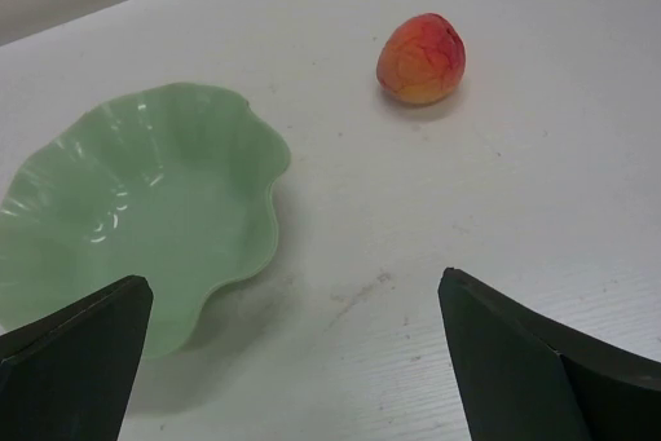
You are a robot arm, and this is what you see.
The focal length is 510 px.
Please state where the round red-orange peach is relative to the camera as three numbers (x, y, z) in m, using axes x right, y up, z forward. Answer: 0.081, 0.113, 0.373
